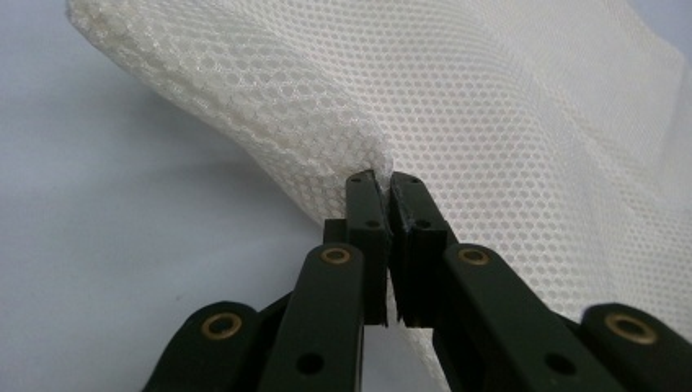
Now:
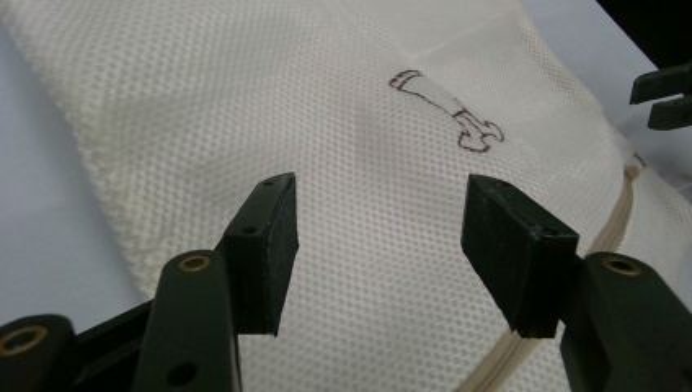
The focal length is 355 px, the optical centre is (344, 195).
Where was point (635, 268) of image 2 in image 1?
on the gripper
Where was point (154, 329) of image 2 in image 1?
on the gripper
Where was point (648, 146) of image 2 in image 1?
out of view
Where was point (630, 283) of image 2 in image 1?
on the gripper
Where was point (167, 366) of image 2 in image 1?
on the gripper
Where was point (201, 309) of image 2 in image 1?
on the gripper
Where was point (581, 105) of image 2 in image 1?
out of view
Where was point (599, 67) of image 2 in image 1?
out of view
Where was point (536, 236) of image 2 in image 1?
on the gripper
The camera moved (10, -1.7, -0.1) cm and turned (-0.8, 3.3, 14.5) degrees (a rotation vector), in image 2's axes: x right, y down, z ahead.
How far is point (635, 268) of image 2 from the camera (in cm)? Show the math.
Match in image 1: it moves with the camera, so can't triangulate
Estimated depth: about 6.9 cm
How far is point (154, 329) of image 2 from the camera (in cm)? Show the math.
Match in image 1: it moves with the camera, so can't triangulate
Estimated depth: about 5.6 cm
